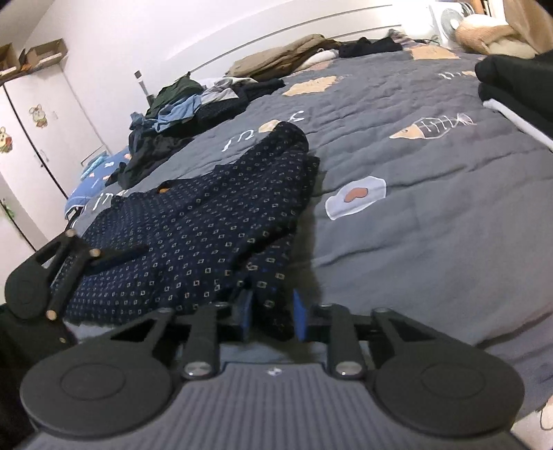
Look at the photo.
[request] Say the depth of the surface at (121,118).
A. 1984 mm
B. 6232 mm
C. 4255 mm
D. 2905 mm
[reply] A
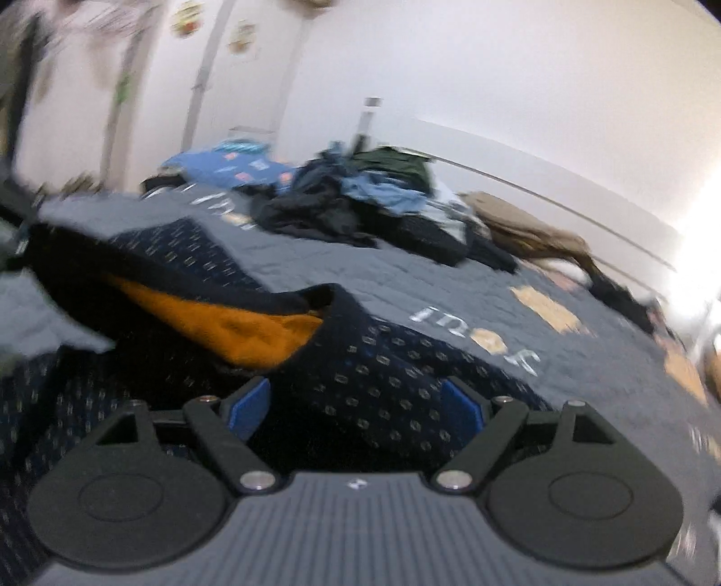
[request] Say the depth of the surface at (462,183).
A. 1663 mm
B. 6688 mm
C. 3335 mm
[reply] A
